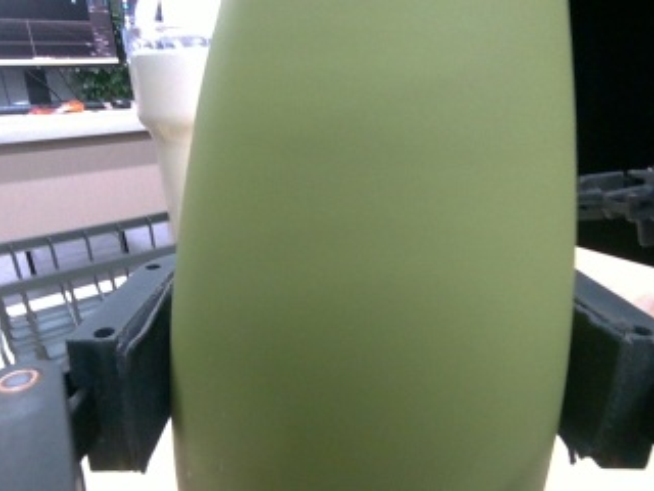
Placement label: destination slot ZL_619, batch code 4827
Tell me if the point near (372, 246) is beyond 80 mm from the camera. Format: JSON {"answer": false}
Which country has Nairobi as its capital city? Nairobi is the capital of Kenya.
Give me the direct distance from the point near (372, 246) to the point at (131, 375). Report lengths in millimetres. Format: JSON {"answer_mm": 43}
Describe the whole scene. A large, smooth green object fills the middle of the view, held between two dark gripper jaws. Behind it on the left are a clear container with pale contents, a grey wire rack or basket and part of a screen. The upper right of the background is very dark.
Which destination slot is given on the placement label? The destination slot is ZL_619.
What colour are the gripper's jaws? Dark grey or black
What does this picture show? A robot gripper is holding a smooth, rounded green object close to the camera, with a cluttered indoor space behind it.
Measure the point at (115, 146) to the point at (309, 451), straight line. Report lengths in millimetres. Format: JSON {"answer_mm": 1654}
